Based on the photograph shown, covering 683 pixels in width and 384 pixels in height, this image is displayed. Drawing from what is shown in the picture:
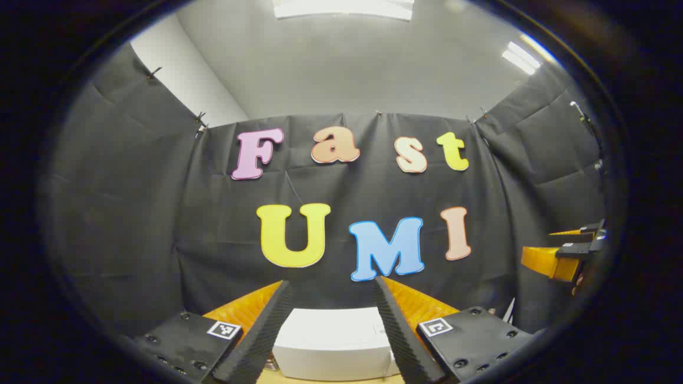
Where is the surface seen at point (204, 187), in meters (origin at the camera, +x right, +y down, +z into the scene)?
(-0.733, -0.030, 0.813)

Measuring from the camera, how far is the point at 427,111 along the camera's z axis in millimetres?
2349

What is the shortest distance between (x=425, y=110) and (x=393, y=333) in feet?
9.69

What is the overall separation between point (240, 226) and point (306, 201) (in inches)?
13.53

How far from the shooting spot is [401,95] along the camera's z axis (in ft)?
7.08

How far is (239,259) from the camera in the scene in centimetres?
70.8

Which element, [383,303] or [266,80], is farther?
[266,80]

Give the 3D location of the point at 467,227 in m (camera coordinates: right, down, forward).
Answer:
(0.670, 0.204, 0.815)

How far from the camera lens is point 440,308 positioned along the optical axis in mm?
85

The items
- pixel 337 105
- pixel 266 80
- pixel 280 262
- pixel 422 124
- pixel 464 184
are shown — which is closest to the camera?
pixel 280 262

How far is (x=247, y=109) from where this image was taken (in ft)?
8.02

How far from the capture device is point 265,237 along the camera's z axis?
0.76 meters

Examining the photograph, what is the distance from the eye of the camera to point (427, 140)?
3.406 feet

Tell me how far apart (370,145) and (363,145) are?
0.04 meters

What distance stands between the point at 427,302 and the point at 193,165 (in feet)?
3.95

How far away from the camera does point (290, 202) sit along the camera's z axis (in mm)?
841

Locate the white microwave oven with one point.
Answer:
[333,346]

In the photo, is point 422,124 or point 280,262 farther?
point 422,124
